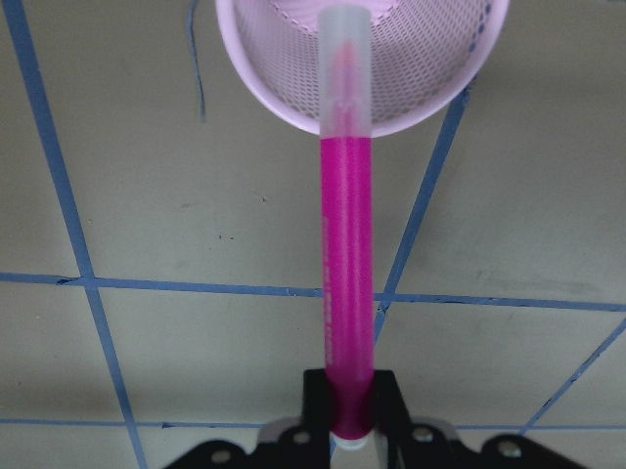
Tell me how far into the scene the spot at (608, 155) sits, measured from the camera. 0.300 meters
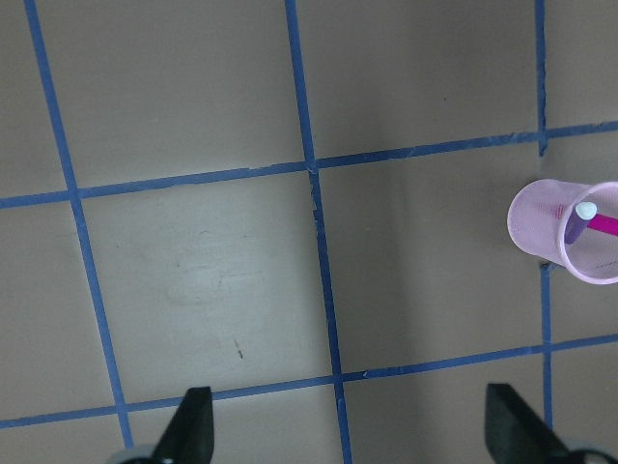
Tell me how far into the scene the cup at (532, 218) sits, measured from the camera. 0.426 meters
